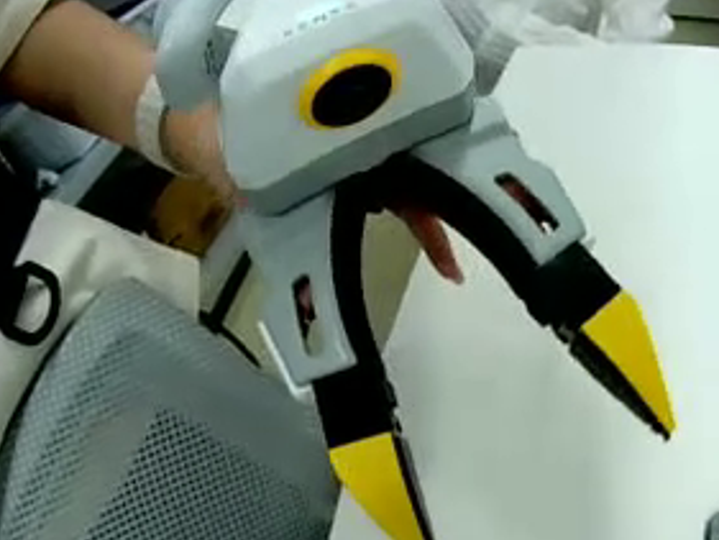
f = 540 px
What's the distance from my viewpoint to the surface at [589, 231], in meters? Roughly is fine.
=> 0.33m
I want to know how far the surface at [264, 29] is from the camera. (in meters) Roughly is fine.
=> 0.13m
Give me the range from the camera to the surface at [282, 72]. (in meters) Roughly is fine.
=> 0.13m
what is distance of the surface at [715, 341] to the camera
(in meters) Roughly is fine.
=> 0.24m
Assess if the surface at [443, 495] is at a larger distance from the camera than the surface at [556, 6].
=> Nope
